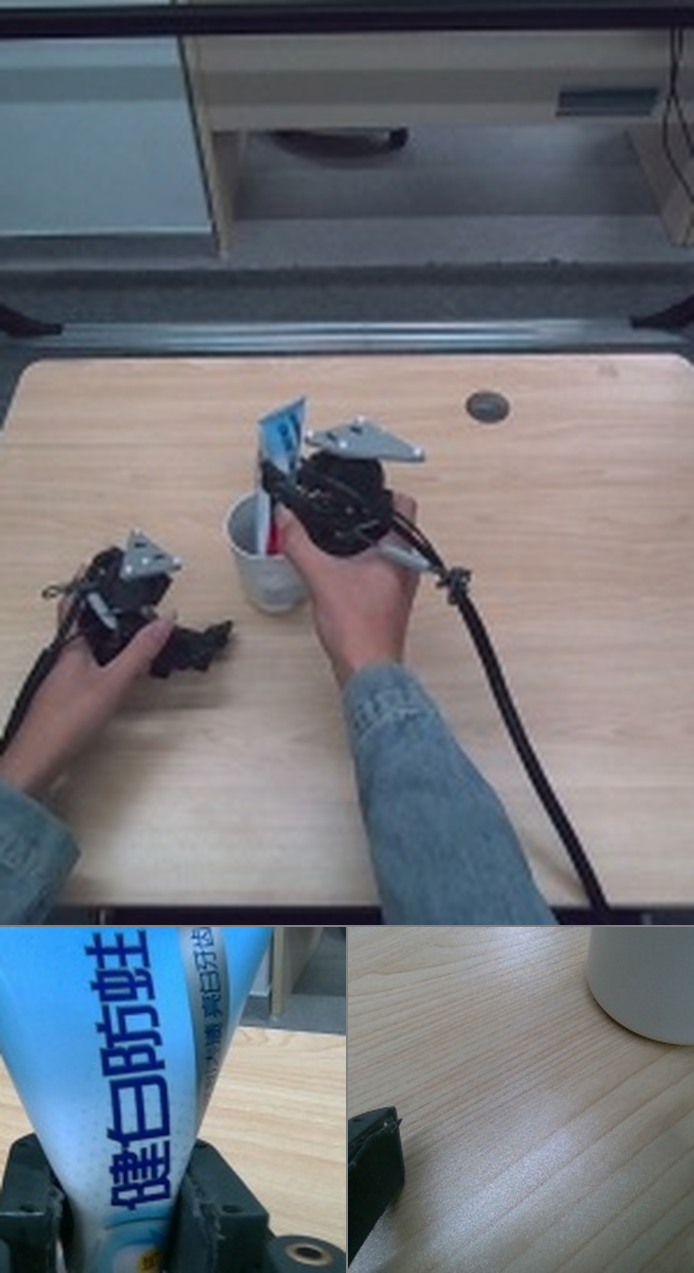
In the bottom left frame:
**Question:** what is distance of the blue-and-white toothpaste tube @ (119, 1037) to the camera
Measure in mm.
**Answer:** The blue-and-white toothpaste tube @ (119, 1037) sits about 73 millimetres away.

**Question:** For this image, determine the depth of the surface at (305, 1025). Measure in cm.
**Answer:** Depth: 151.2 centimetres.

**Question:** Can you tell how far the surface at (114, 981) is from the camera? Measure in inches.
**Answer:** 2.8 inches, roughly.

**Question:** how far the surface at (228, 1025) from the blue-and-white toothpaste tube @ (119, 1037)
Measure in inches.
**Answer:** approx 0.7 inches

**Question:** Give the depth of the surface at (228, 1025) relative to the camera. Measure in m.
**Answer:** I'd say 0.081 metres.

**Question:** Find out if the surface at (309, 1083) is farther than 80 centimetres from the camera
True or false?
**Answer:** false

